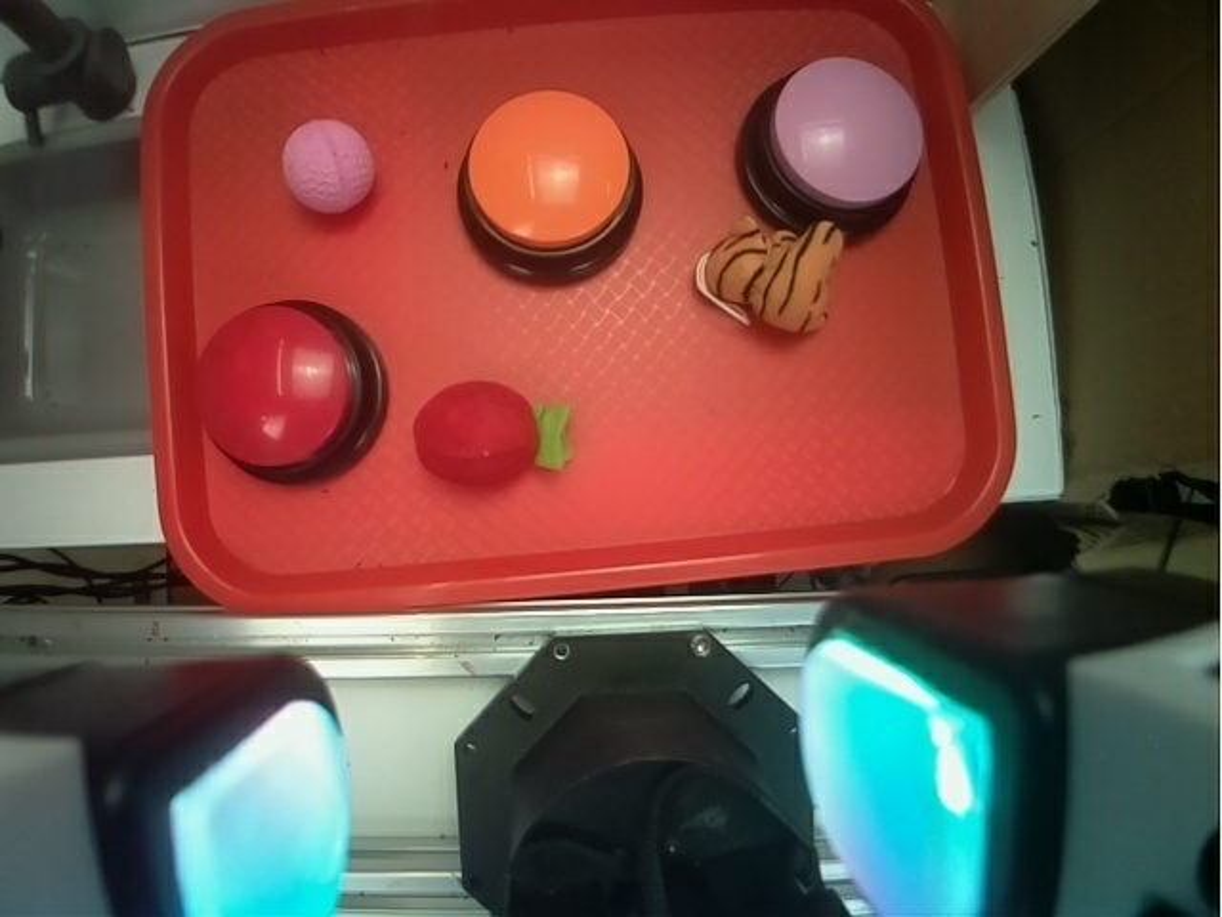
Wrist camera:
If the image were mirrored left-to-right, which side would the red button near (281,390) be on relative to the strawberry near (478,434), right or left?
Right
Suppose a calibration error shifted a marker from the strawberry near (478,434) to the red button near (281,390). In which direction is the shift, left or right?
Left
